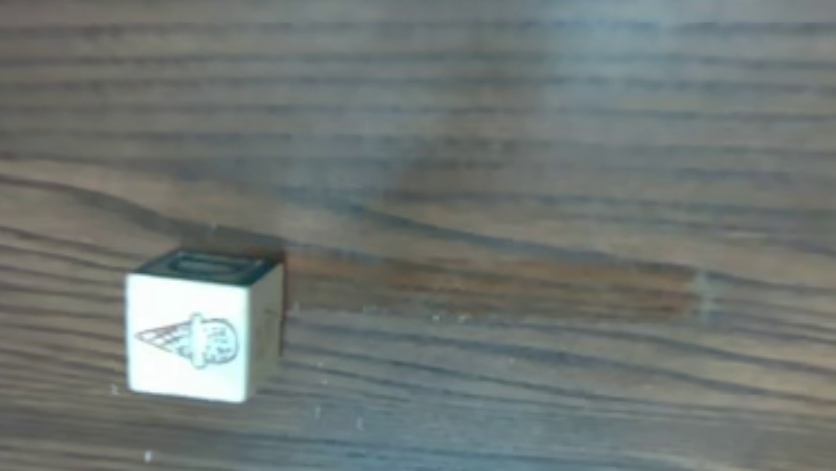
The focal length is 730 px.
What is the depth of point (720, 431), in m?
0.221
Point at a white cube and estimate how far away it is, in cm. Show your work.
Pixel: (202, 297)
Endpoints: (126, 321), (278, 331)
Size in the image = sqrt((278 - 126)**2 + (331 - 321)**2) = 152 px
Actual size ~ 3.6 cm
Depth = focal length * actual size / size in the image = 730 * 3.6 / 152 = 17.3 cm
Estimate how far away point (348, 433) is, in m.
0.217
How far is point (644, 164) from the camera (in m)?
0.198
